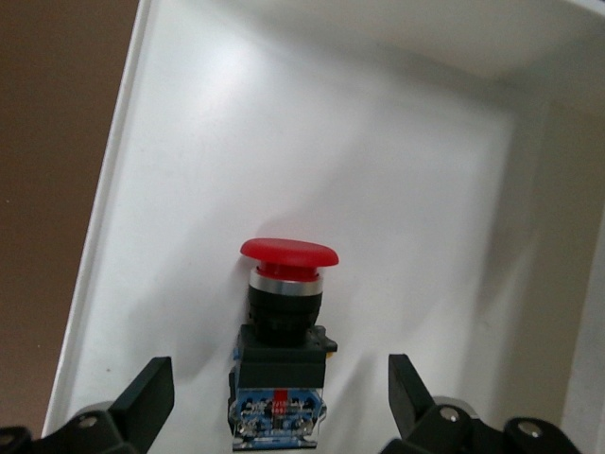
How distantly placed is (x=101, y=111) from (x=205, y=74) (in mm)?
173

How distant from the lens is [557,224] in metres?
0.19

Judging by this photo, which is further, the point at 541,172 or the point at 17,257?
the point at 17,257

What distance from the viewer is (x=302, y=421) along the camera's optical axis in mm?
139

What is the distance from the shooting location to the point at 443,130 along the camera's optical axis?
0.582ft

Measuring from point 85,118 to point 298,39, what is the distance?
20.2cm

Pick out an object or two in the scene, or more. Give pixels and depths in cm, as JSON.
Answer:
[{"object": "button", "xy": [282, 331], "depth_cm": 13.6}]

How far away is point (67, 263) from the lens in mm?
281

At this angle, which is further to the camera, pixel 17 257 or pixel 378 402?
pixel 17 257

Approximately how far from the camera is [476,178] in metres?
0.18

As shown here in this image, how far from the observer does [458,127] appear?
179 mm

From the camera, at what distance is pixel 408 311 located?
177 mm

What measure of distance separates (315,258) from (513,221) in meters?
0.12

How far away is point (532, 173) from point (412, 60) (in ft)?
0.28

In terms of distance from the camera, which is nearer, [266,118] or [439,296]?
[266,118]

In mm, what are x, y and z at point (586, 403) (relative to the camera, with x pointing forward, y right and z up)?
(118, 91, -57)

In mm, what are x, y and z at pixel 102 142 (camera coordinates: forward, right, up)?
(281, -156, 67)

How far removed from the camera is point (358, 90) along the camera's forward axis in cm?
16.8
